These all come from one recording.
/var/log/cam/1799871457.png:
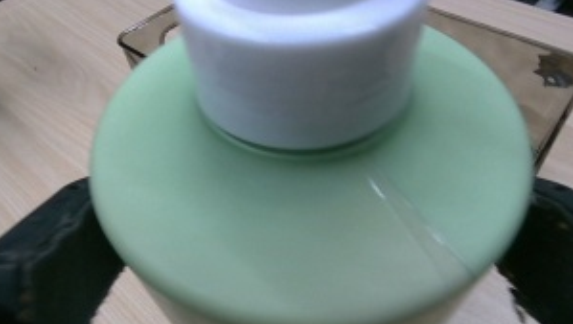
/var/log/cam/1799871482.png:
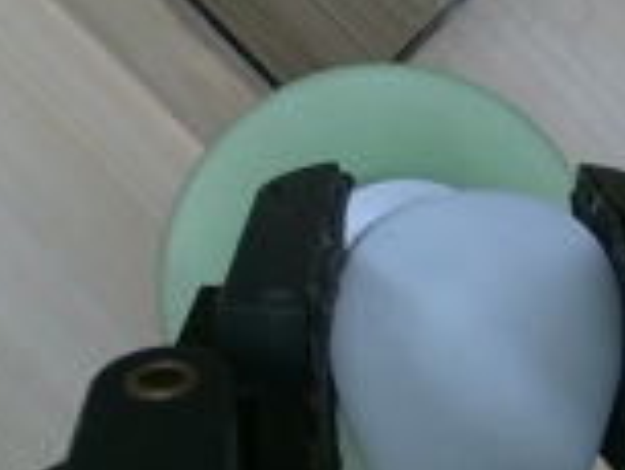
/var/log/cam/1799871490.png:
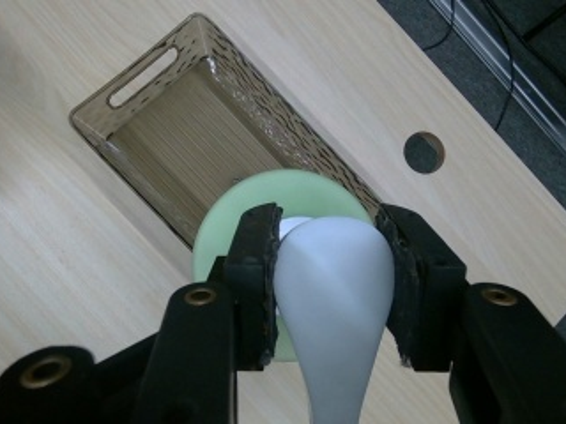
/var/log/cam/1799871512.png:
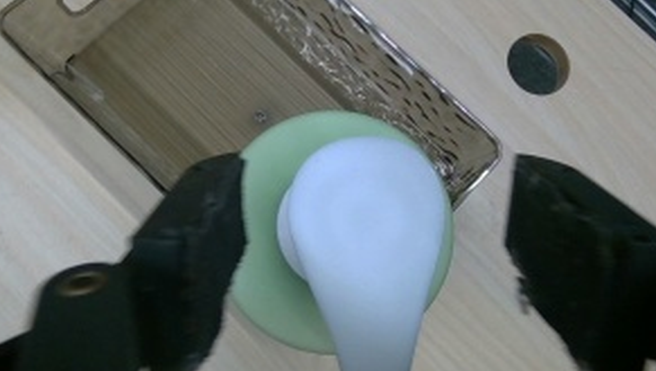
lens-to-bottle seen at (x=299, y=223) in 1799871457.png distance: 6.0 cm
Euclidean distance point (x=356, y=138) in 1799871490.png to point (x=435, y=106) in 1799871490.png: 10.5 cm
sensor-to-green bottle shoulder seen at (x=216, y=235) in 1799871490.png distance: 16.3 cm
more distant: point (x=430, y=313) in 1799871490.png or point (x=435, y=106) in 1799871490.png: point (x=435, y=106) in 1799871490.png
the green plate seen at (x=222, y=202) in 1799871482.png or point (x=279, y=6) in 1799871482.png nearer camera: the green plate seen at (x=222, y=202) in 1799871482.png
